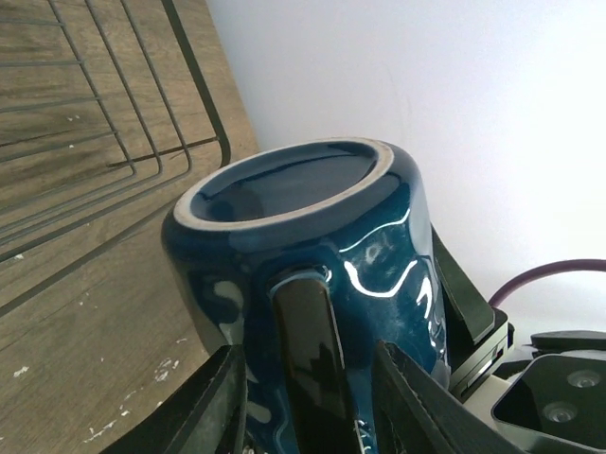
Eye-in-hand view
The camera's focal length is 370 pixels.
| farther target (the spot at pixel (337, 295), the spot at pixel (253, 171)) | spot at pixel (253, 171) |
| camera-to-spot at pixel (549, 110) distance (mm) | 556 |
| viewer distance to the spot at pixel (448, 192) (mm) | 645 |
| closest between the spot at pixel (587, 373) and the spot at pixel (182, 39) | spot at pixel (587, 373) |
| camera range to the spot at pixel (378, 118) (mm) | 628 |
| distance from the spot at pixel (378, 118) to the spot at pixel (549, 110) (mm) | 258 |
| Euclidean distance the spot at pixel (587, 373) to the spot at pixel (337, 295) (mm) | 106 |
